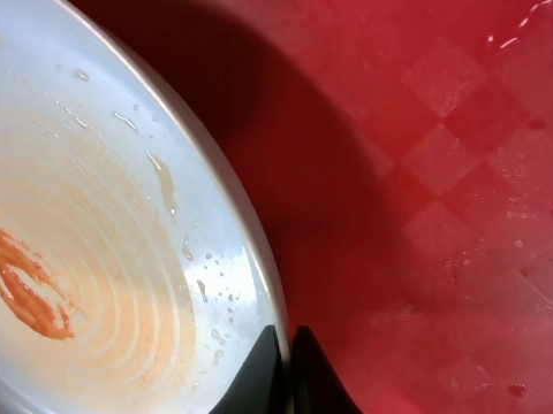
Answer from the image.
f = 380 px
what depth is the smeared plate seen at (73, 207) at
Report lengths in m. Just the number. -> 0.108
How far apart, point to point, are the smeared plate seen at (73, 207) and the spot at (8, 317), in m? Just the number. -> 0.065
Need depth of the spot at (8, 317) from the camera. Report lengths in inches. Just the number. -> 5.5
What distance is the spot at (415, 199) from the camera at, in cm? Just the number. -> 8.8
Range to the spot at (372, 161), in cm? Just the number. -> 8.8
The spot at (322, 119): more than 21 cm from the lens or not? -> No
